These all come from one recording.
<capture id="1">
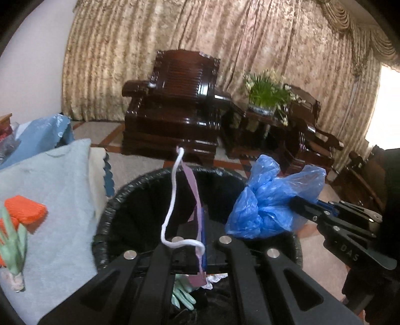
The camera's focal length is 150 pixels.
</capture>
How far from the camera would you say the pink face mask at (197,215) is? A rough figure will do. Its depth is about 104 millimetres.
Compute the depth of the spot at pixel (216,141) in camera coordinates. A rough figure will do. That's 1183 millimetres.
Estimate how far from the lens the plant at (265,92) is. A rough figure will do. It's 1164 millimetres away.
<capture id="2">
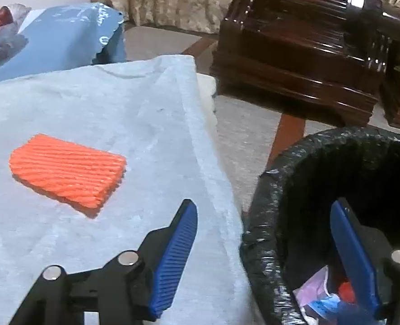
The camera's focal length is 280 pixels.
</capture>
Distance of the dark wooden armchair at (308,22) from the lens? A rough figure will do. Roughly 1282 millimetres from the viewpoint.
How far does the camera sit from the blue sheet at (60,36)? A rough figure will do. The blue sheet at (60,36) sits about 576 millimetres away.
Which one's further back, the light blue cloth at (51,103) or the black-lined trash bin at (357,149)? The light blue cloth is the farther one.
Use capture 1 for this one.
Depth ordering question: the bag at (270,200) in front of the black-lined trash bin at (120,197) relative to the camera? Yes.
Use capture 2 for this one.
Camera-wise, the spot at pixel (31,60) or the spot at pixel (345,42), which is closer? The spot at pixel (31,60) is the nearer one.
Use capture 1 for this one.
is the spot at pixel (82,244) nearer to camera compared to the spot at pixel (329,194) Yes.
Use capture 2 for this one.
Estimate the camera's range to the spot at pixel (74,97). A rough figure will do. Around 358 millimetres.
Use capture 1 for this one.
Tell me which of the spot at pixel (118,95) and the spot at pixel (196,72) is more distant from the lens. My answer is the spot at pixel (118,95).
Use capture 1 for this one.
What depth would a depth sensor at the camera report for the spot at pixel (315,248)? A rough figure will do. Depth: 804 millimetres.
